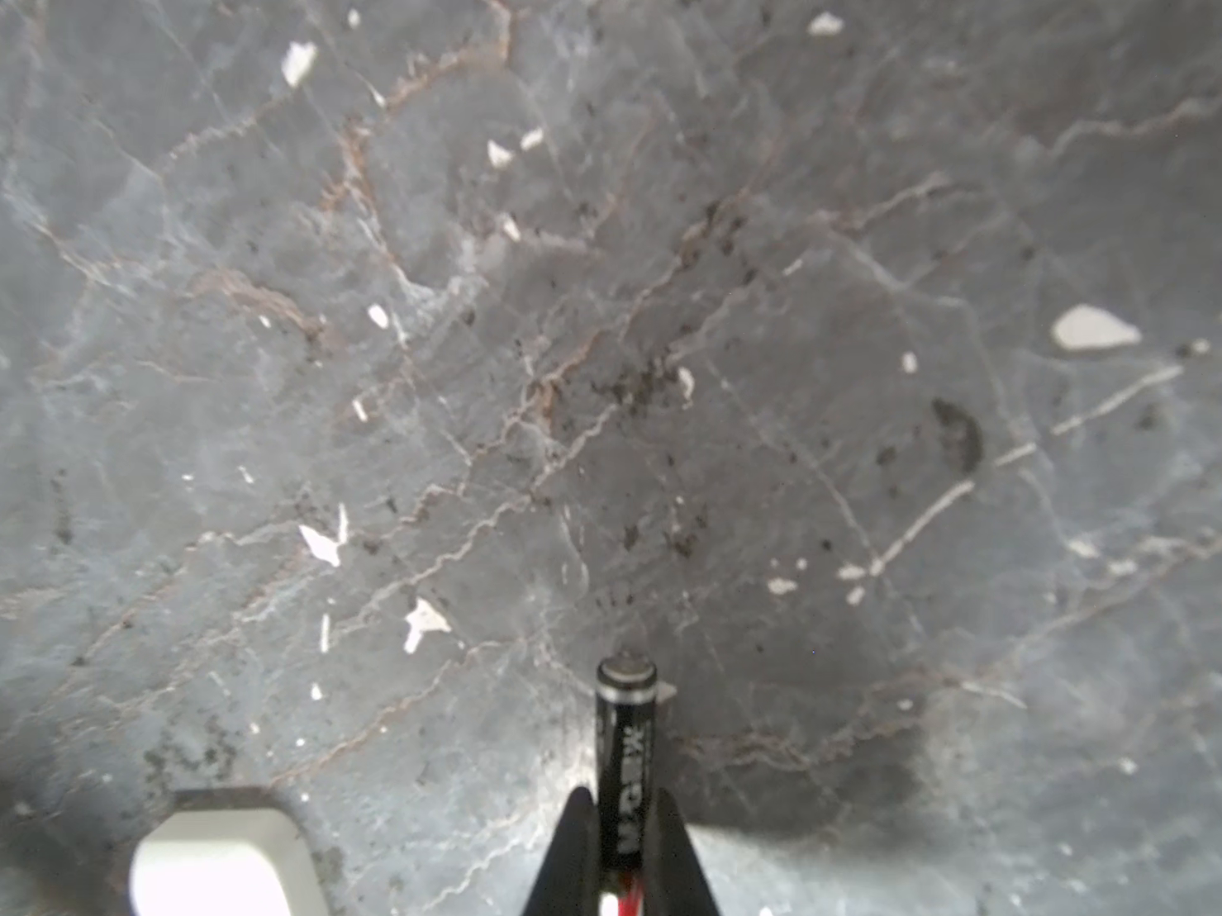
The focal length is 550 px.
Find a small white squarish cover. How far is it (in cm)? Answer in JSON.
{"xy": [225, 893], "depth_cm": 11.6}
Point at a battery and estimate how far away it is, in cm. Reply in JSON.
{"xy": [627, 676], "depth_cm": 9.2}
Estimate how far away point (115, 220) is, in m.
0.104
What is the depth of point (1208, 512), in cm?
7.2
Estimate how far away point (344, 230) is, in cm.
9.3
